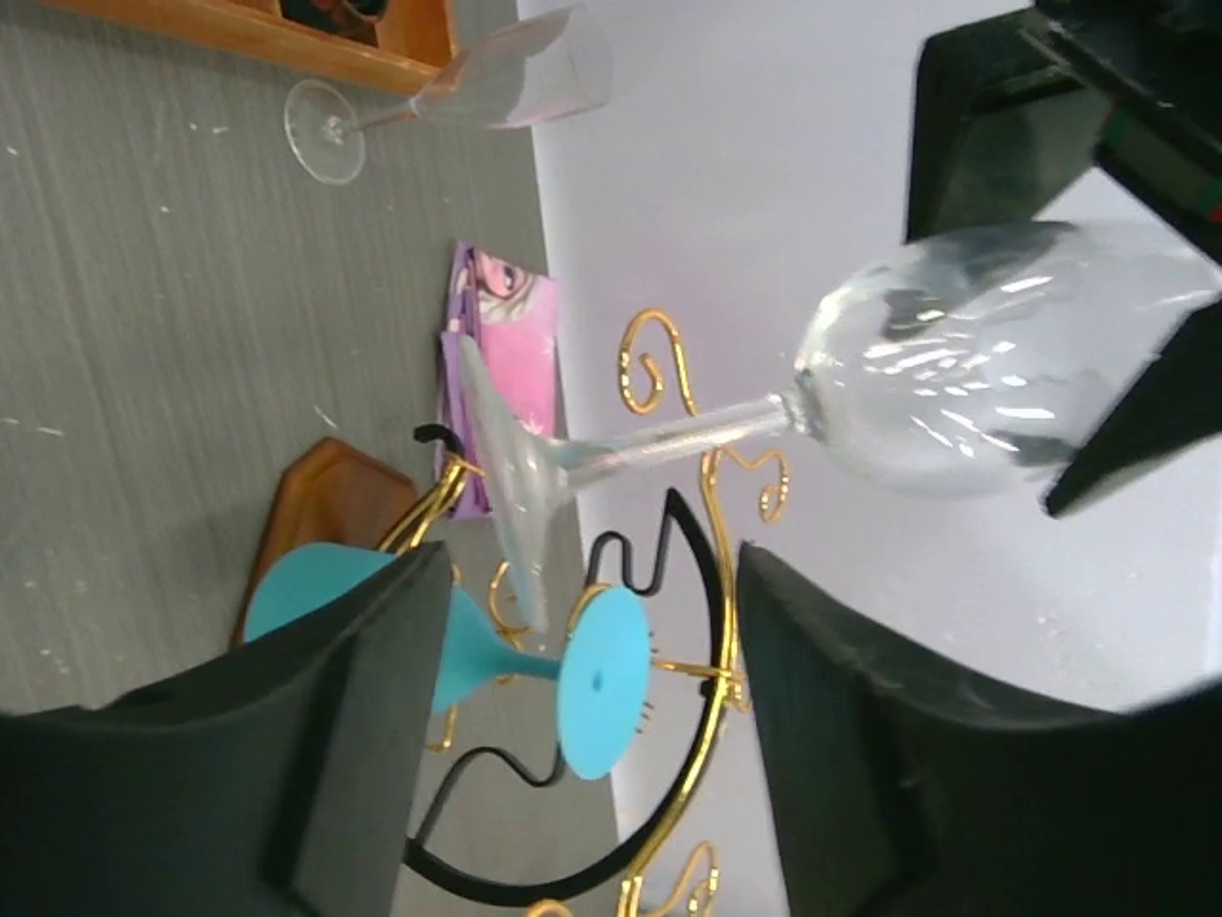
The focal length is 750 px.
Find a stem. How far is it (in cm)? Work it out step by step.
Location: (684, 438)
Edge pixels: (563, 466), (792, 413)
Apparent size = sqrt((792 - 563)**2 + (466 - 413)**2) = 235 px
Actual size ~ 5.9 cm
Depth = focal length * actual size / apparent size = 750 * 5.9 / 235 = 18.8 cm
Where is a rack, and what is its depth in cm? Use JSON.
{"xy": [273, 42], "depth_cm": 44.2}
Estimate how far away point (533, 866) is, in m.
0.751
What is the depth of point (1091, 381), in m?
0.167
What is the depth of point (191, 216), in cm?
42.8
